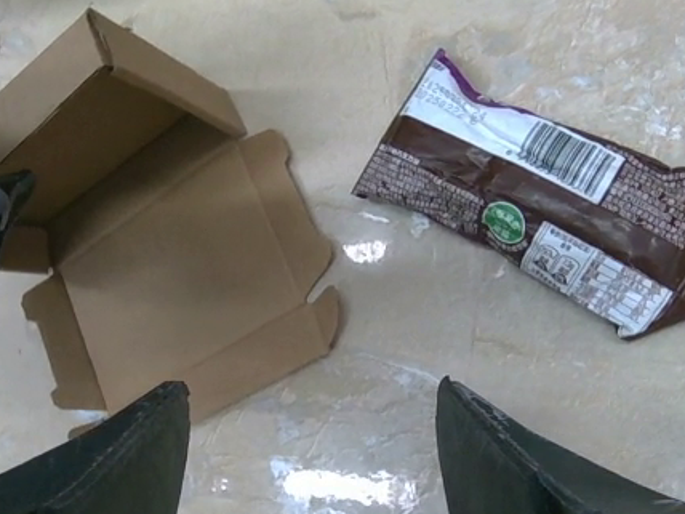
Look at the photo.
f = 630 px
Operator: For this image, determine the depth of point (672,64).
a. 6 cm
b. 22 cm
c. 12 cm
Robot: b
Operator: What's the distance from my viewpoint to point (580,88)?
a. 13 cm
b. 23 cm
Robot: b
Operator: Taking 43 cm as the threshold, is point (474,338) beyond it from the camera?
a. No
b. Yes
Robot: a
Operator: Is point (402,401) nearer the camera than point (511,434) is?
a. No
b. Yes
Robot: a
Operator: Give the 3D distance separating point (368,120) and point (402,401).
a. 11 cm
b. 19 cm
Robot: a
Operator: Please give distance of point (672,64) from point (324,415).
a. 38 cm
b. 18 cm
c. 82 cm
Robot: b
